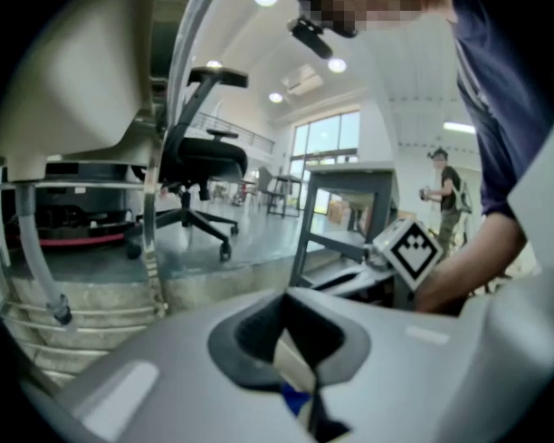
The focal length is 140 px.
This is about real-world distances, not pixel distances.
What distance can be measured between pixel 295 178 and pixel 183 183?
6.694 feet

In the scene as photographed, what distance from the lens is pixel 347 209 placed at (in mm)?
3431

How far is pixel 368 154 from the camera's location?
3.468m

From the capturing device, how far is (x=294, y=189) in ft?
18.921

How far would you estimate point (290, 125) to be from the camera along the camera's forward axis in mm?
5822

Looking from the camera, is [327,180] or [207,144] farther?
[327,180]

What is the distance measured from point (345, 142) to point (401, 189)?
8.599ft

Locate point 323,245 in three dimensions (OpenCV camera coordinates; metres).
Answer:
(0.210, 0.106, 0.589)

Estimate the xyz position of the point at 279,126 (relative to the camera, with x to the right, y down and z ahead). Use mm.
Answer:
(78, -4914, 6260)

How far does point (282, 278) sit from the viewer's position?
0.694 m

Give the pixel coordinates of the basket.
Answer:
(291, 362)

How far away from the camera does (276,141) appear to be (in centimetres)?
638.3

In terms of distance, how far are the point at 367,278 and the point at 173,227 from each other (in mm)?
1057

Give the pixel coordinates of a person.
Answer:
(449, 194)

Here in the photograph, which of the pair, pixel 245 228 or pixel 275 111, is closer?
pixel 245 228

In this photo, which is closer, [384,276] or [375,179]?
[384,276]

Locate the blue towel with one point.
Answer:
(297, 402)

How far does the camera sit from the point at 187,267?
0.417 m

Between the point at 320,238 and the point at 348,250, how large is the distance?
0.463ft

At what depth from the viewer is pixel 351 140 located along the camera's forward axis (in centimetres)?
411.2
